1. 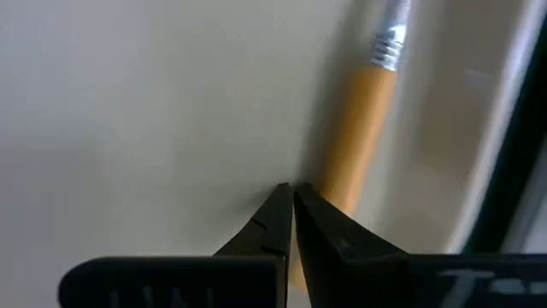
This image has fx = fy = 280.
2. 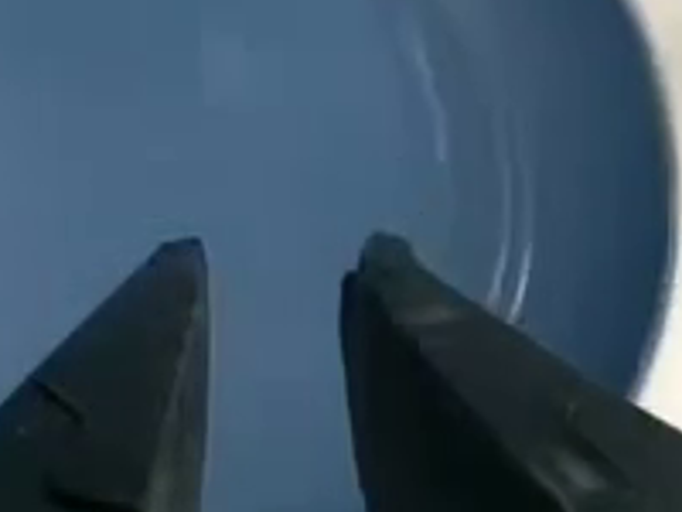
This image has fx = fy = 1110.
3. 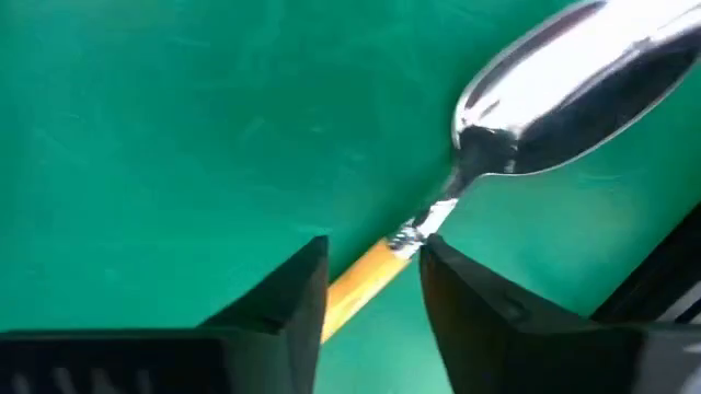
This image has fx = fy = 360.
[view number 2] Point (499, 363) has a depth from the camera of 8.1cm.
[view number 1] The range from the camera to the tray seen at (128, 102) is 8.5cm.
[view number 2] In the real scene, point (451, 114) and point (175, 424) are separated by 20.7cm, point to point.
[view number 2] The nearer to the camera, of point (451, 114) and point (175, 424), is point (175, 424).
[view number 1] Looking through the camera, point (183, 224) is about 10.1cm away.
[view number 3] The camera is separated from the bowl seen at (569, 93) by 9.6cm.
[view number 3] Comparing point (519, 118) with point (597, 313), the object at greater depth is point (597, 313).
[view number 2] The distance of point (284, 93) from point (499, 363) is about 19.5cm.
